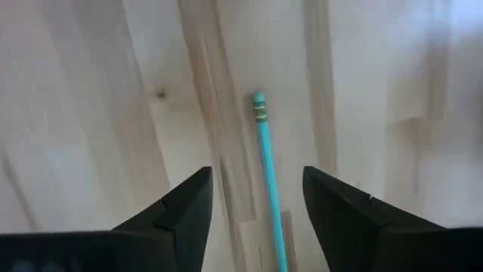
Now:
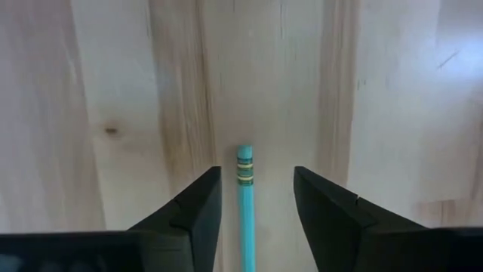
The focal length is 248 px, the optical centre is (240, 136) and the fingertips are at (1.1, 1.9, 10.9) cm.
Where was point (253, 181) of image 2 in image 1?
[267, 118]
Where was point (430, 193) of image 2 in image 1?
[397, 114]
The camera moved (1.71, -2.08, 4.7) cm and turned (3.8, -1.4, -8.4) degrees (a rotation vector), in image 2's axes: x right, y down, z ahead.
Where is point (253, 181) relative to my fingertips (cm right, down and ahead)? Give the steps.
Same point in image 1: (267, 118)
Lens distortion: small
With the camera's turn undone = (267, 118) rotated by (-3.8, 1.4, 8.4) degrees = (274, 139)
Parallax in y = 139 − 181 = -42 px
Pixels from centre = 139 − 136 = 3 px
Depth = (focal length × move down − pixels from centre × move ahead) ÷ parallax = (248 × (-2.08) − 3 × 4.7) ÷ (-42) = (-515.84 − 14.1) ÷ (-42) = -529.94 ÷ (-42) = 12.6 cm
Right of the camera = (x − centre x) × depth ÷ focal length = (253 − 240) × 12.6 ÷ 248 = 0.7 cm
Down from the camera = (y − centre y) × depth ÷ focal length = (181 − 136) × 12.6 ÷ 248 = 2.3 cm
From the fingertips = (right, down, depth) − fingertips = (0.7, 2.3, 12.6) − (1.1, 1.9, 10.9) = (-0.4, 0.4, 1.7) cm
Between the fingers? maybe
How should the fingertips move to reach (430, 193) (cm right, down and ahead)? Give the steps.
Same point in image 1: (397, 114)
Lens distortion: small
With the camera's turn undone = (397, 114) rotated by (-3.8, 1.4, 8.4) degrees = (406, 154)
Parallax in y = 154 − 193 = -39 px
Pixels from centre = 154 − 136 = 18 px
Depth = (focal length × move down − pixels from centre × move ahead) ÷ parallax = (248 × (-2.08) − 18 × 4.7) ÷ (-39) = (-515.84 − 84.6) ÷ (-39) = -600.44 ÷ (-39) = 15.4 cm
Right of the camera ≈ 12.0 cm
Down from the camera ≈ 3.6 cm
From the fingertips = (right, down, depth) − fingertips = (12.0, 3.6, 15.4) − (1.1, 1.9, 10.9) = (10.9, 1.7, 4.5) cm
Between the fingers? no
